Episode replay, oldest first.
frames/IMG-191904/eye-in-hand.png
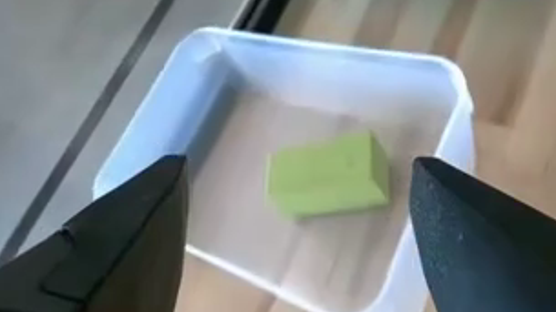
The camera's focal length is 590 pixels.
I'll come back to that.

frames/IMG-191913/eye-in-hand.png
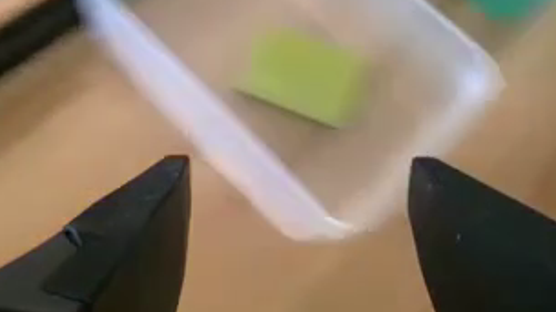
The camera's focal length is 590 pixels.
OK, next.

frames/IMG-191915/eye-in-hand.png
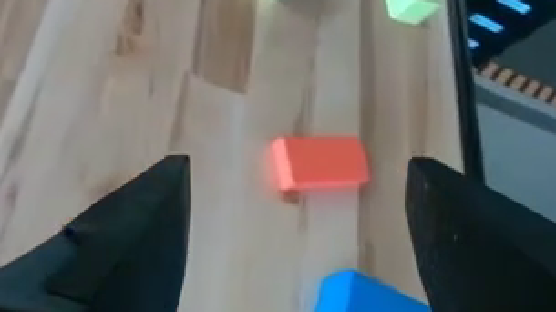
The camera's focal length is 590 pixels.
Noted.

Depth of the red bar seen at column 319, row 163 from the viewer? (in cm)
Around 37.0 cm.
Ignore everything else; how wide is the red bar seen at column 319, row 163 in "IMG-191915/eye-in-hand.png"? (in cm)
Around 3.2 cm.
